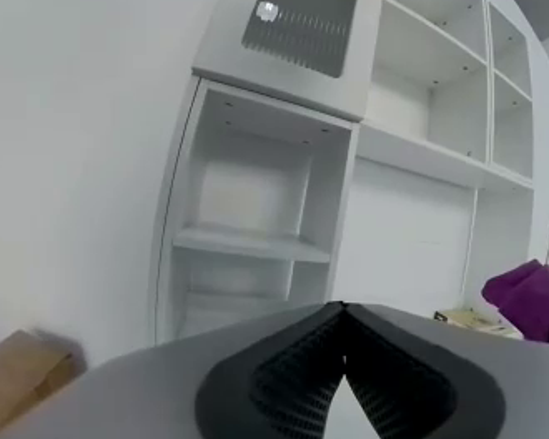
How far does the camera sit from the point at (x=198, y=212)? Tell me briefly.
The point at (x=198, y=212) sits about 613 millimeters away.
Let me know the depth of the point at (x=263, y=270). Tell me briefly.
Somewhere near 649 millimeters.
Determine the distance from the point at (x=529, y=326) to the point at (x=198, y=212). Tell me briefly.
626 millimeters or so.
